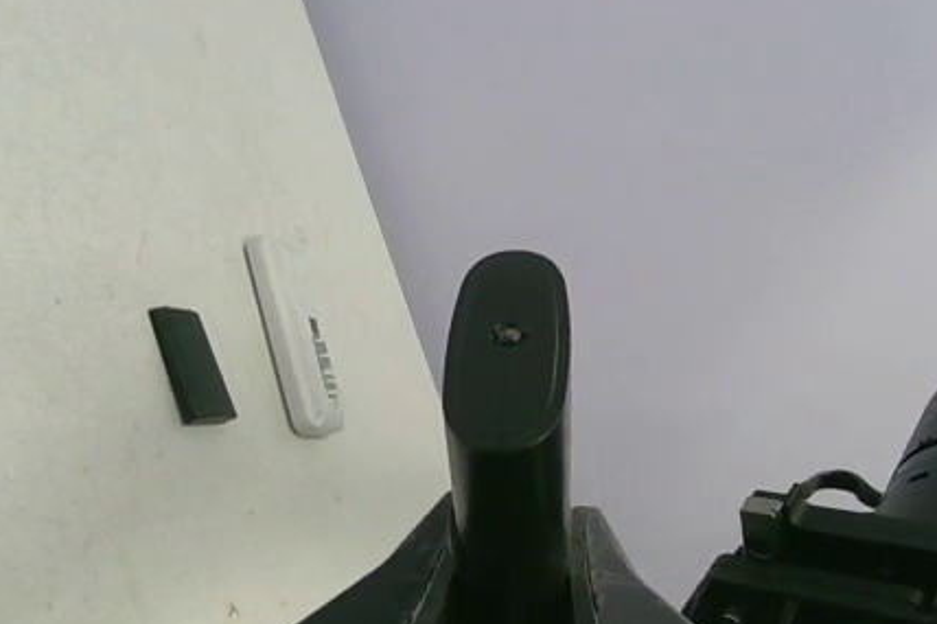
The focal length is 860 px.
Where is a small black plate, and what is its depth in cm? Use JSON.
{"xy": [191, 368], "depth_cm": 44.3}
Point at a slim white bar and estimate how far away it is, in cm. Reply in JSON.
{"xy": [296, 338], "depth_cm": 54.1}
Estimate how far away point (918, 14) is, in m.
0.750
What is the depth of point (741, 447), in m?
0.827
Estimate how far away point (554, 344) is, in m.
0.098
